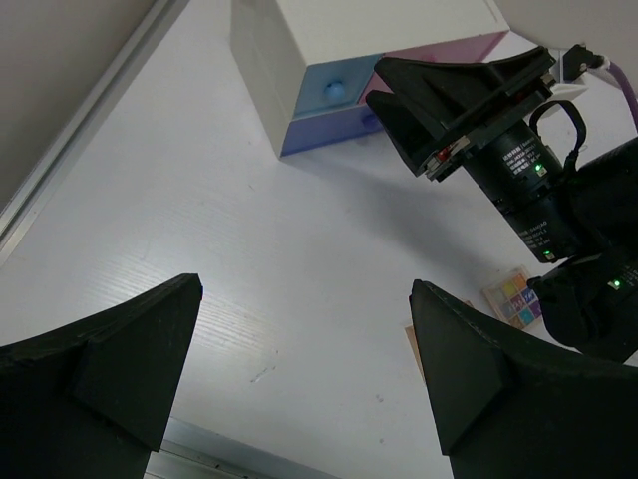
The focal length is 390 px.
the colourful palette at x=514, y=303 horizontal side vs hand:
Right.
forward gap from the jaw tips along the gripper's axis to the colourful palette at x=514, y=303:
167 mm.
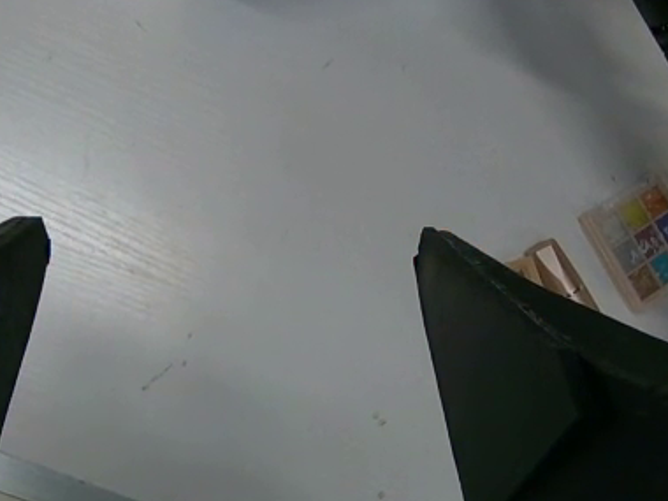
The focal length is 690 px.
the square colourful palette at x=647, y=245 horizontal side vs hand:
Right.
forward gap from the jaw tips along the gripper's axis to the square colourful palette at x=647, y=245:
161 mm.
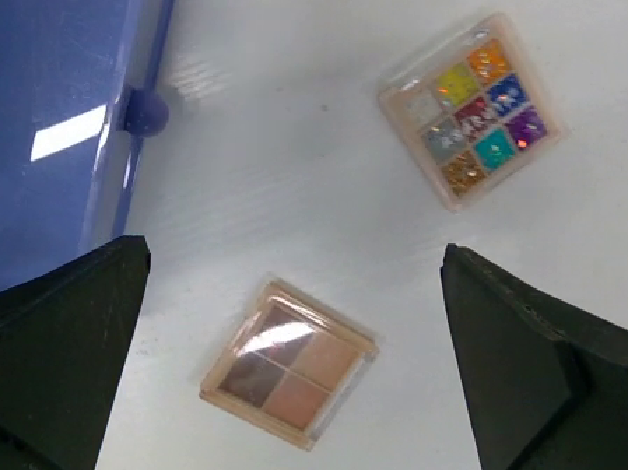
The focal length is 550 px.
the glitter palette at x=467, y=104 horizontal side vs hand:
Right.
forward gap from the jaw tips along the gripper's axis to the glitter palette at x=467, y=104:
123 mm.
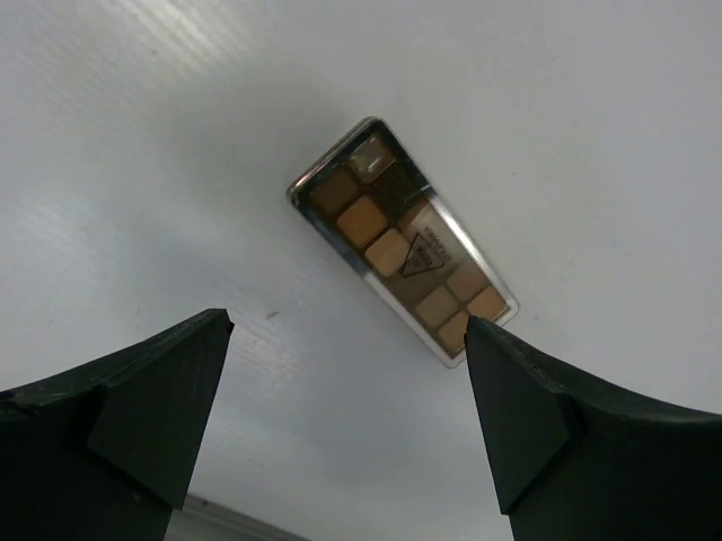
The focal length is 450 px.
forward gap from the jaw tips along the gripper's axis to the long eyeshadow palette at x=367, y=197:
71 mm.
